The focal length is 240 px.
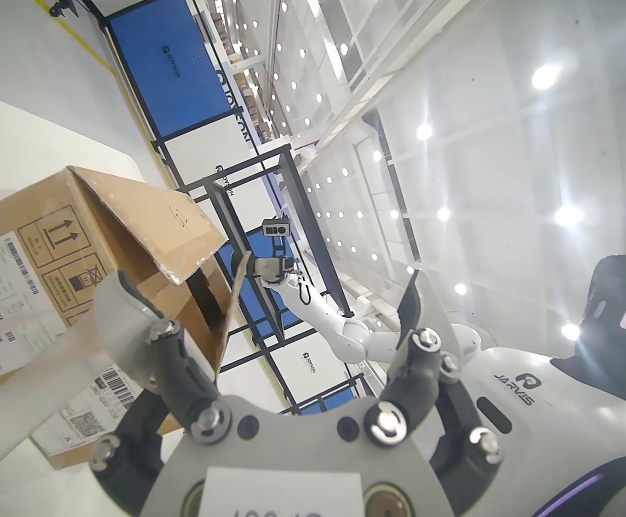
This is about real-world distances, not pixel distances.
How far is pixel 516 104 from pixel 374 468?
4632 millimetres

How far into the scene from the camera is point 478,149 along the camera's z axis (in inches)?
137.23

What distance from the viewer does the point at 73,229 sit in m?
0.163

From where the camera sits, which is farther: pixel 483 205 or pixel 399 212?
pixel 399 212

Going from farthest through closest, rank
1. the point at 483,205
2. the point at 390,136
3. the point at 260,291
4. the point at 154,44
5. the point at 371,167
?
the point at 371,167 → the point at 390,136 → the point at 483,205 → the point at 154,44 → the point at 260,291

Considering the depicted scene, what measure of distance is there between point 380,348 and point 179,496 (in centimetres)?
67.5

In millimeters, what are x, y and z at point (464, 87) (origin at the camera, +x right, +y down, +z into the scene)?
(2476, -2610, 3284)

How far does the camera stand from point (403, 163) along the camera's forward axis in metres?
4.568

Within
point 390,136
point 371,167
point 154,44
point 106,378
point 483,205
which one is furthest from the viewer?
point 371,167

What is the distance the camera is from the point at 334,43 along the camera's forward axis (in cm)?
418.9

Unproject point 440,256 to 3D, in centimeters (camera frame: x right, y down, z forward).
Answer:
(294.6, -12.5, 481.5)

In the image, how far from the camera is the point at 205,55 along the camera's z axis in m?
2.613

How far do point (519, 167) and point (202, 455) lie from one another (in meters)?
4.686

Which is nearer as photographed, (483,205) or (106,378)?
(106,378)

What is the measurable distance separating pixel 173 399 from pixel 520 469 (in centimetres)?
49.0

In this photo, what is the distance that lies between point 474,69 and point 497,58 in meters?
0.299

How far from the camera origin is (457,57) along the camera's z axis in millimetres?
3173

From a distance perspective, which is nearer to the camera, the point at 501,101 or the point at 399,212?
the point at 501,101

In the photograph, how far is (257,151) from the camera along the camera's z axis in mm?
2949

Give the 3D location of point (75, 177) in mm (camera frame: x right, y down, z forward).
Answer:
(-163, -62, 160)

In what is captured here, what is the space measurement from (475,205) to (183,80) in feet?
15.359

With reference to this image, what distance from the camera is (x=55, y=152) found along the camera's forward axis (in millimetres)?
359

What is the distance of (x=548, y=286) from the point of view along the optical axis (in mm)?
3422
